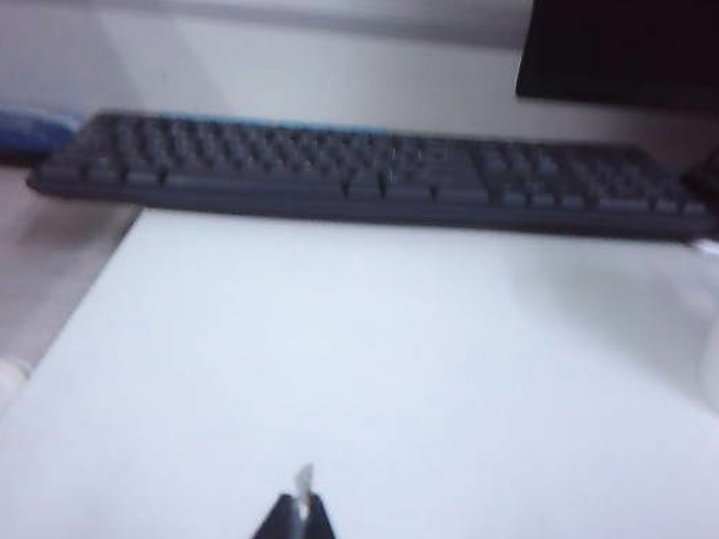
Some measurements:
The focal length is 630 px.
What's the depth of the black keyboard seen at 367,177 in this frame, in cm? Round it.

43 cm

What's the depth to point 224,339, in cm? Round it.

31 cm

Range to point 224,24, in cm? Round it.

58 cm

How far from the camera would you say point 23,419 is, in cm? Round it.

25 cm

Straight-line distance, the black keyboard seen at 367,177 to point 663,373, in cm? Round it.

21 cm

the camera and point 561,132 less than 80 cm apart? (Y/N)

Y

